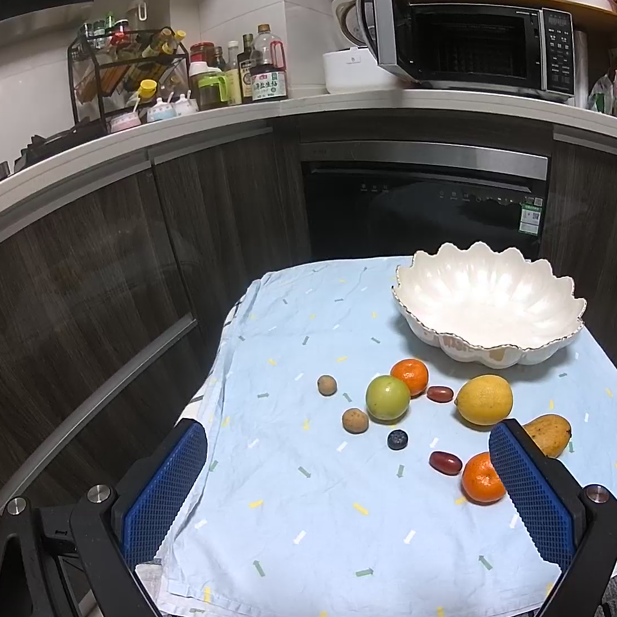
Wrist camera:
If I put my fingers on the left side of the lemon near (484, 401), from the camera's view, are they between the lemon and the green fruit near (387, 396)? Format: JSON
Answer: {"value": "yes"}
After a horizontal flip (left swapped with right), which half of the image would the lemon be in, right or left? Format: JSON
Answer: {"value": "left"}
